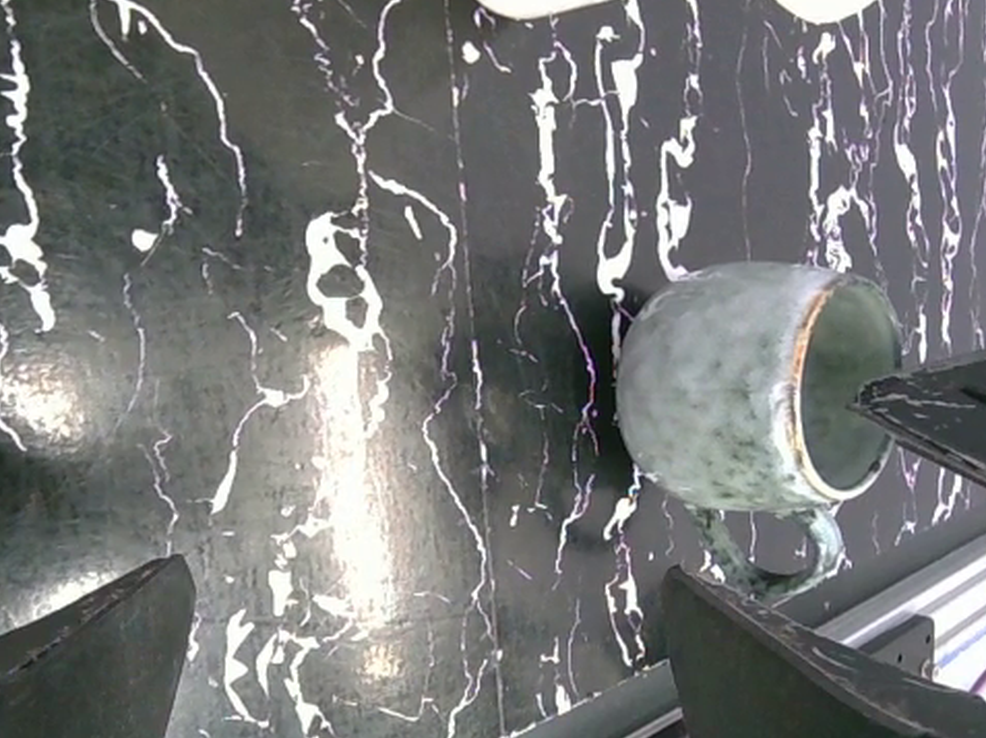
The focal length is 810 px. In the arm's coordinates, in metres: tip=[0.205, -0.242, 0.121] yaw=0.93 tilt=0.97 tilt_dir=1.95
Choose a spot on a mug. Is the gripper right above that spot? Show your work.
Mug: pixel (749, 358)
Spot straight below the gripper: (205, 521)
Offset right in the image: about 0.158 m
Offset up in the image: about 0.052 m
Image right, in the arm's axes = (cos(yaw), sin(yaw)) = (cos(0.93), sin(0.93)) = (0.598, 0.802)
Image up, in the arm's axes = (-sin(yaw), cos(yaw)) = (-0.802, 0.598)
Move = offset right * image right + offset up * image up = 0.158 * (0.598, 0.802) + 0.052 * (-0.802, 0.598) = (0.053, 0.158) m
Target = tip + move = (0.205, -0.242) + (0.053, 0.158) = (0.258, -0.084) m
Distance to move = sqrt(0.053^2 + 0.158^2) = 0.167 m
Lined up (within 0.02 m)? 0.167 >= 0.02, so no
